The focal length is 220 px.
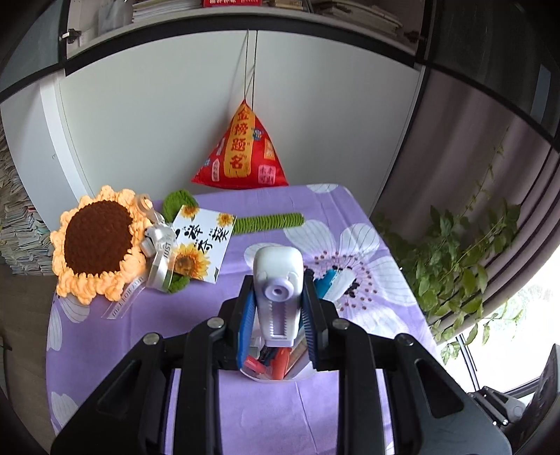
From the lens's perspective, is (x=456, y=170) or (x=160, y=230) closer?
(x=160, y=230)

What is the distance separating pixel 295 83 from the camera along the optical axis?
439mm

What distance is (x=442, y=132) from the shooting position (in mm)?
514

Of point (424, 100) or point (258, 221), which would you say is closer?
point (258, 221)

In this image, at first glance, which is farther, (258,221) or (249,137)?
(249,137)

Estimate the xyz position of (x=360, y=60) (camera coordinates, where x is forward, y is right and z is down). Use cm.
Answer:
(41.1, 21.0, -44.5)

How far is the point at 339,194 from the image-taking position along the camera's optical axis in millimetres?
419

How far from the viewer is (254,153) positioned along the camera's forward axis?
1.351ft

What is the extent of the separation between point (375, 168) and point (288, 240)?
565mm

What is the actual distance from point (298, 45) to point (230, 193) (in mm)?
386

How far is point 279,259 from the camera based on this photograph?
0.315ft

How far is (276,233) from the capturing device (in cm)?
33.2

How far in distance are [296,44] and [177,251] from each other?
49.9cm

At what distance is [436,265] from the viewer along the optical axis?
0.43 meters

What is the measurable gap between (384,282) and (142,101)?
615 millimetres

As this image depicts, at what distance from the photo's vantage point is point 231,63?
367 mm

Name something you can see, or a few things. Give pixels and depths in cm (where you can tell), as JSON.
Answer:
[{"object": "card", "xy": [200, 242], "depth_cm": 27.3}, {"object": "red triangular pouch", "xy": [242, 151], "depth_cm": 41.1}, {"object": "translucent plastic cup", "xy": [266, 378]}, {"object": "crochet sunflower", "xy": [98, 242], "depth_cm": 20.4}]

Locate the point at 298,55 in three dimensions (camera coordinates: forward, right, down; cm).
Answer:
(38.4, 4.0, -40.8)
